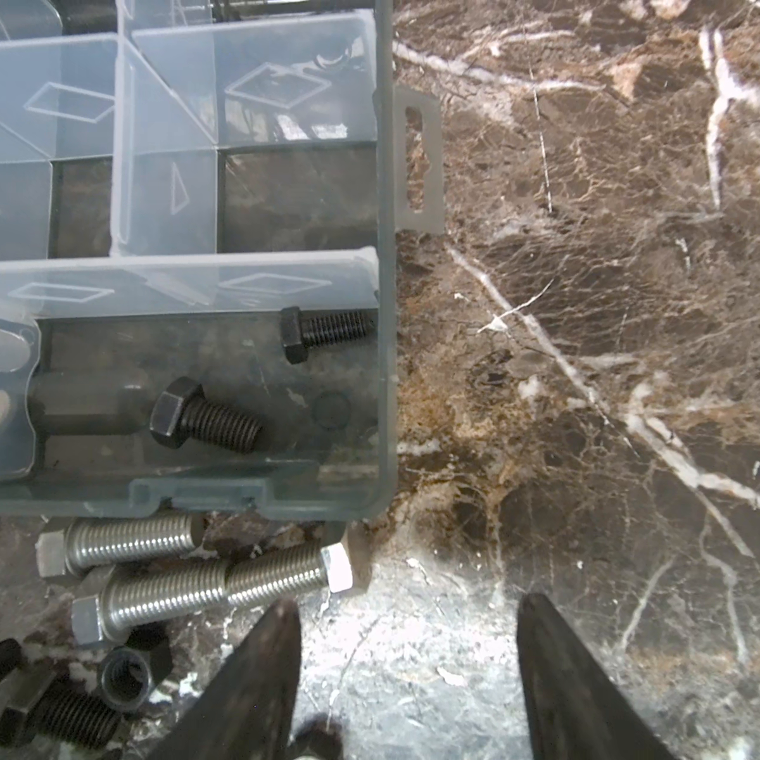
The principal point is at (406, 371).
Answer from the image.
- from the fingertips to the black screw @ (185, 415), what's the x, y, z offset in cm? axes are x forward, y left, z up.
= (5.5, 7.8, 3.7)
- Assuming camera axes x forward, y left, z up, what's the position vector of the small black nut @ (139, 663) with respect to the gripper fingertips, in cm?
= (6.8, 10.2, -5.2)
